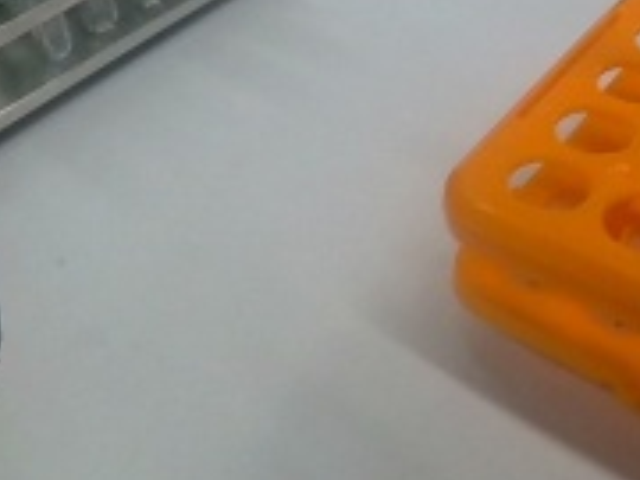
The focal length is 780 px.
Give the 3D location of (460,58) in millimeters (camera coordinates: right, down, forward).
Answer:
(53, -70, 298)

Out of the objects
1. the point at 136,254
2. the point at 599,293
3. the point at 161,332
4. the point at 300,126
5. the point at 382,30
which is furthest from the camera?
the point at 382,30

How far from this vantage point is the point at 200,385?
0.674 feet

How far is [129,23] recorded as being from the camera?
12.26 inches

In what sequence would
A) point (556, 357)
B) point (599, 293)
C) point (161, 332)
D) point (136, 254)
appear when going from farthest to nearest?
1. point (136, 254)
2. point (161, 332)
3. point (556, 357)
4. point (599, 293)

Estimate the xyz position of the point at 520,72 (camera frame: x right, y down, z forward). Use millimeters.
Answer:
(74, -62, 289)

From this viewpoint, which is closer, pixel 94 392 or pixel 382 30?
pixel 94 392

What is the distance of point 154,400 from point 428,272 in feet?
0.279

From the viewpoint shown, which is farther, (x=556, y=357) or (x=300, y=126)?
(x=300, y=126)

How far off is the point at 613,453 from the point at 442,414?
39 mm

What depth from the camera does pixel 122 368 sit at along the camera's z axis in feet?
0.692

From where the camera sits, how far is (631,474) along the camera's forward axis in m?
0.180

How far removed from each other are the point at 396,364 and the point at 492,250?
4.6cm

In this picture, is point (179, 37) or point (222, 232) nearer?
point (222, 232)

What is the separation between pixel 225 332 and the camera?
217 mm

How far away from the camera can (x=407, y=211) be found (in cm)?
24.4

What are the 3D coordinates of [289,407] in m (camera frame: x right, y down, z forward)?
(-0.008, 0.043, 0.199)

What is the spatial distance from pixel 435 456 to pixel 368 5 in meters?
0.210

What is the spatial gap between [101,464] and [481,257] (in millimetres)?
108

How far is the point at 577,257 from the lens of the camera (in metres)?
0.164

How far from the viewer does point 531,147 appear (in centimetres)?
18.6

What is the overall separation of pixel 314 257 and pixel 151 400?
0.211 feet

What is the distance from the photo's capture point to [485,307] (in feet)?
0.638
